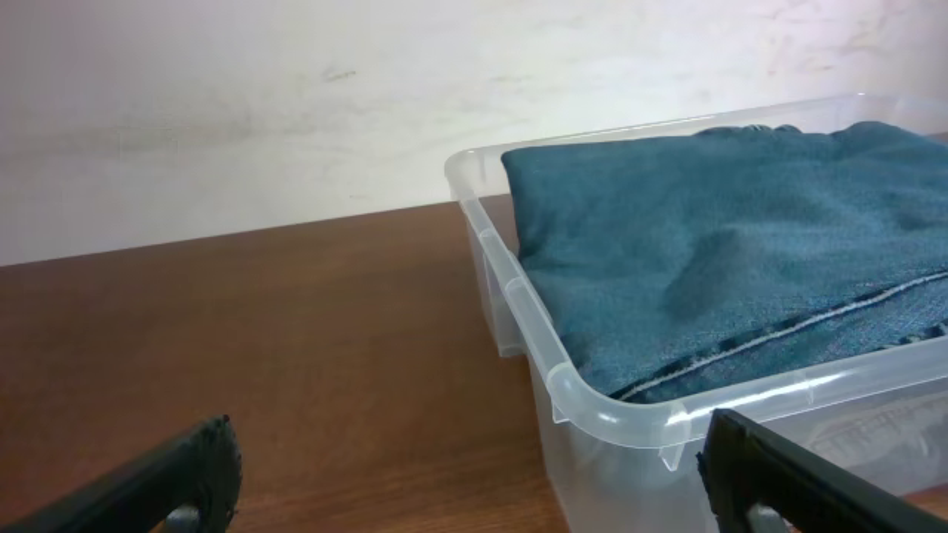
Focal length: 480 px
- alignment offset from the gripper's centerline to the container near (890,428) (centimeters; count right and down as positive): [17.4, 7.6]
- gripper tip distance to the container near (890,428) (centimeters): 20.6
